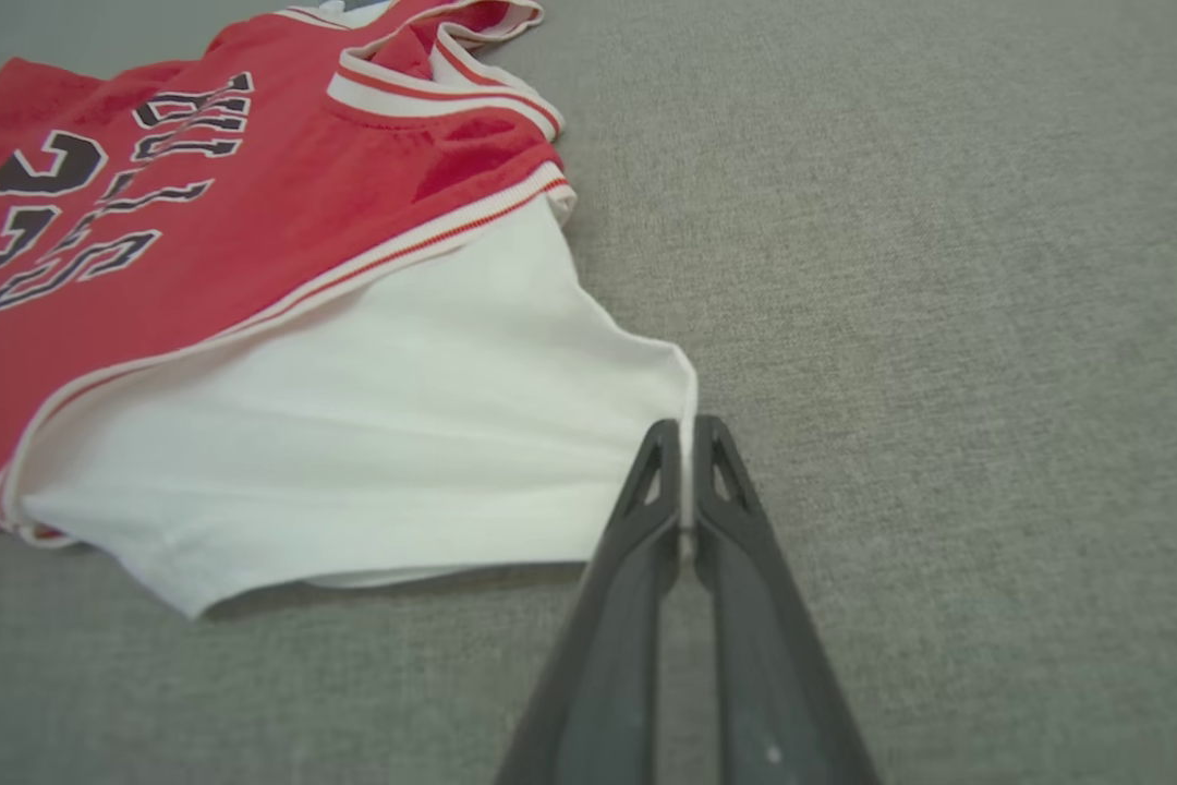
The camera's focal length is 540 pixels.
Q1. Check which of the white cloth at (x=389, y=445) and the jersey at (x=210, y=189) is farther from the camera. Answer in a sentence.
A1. Of the two, the white cloth at (x=389, y=445) and the jersey at (x=210, y=189), the farther is the jersey.

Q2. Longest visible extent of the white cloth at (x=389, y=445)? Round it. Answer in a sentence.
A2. Tip to tip, the white cloth at (x=389, y=445) measures about 13cm.

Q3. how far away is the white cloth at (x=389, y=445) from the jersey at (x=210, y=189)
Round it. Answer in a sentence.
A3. The distance separating the jersey at (x=210, y=189) and the white cloth at (x=389, y=445) is roughly 14cm.

